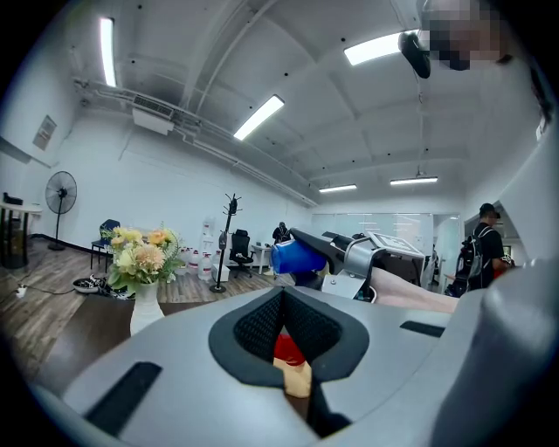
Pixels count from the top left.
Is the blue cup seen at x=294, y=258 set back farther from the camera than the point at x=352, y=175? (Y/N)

N

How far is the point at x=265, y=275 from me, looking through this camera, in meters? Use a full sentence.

From where the picture was taken, the point at x=265, y=275 is about 3.301 meters away.

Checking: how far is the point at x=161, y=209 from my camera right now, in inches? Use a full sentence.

Relative to the camera, the point at x=161, y=209 sits at a depth of 86.2 inches.

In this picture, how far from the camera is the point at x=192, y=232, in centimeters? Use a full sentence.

Seen from the camera, the point at x=192, y=232 lies at a depth of 265.4 centimeters.

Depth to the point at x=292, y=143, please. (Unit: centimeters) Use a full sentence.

From where the picture was taken, the point at x=292, y=143 is about 337.4 centimeters away.

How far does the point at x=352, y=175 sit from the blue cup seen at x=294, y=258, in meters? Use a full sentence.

The direct distance between the blue cup seen at x=294, y=258 and the point at x=352, y=175 works out to 4.929 meters.

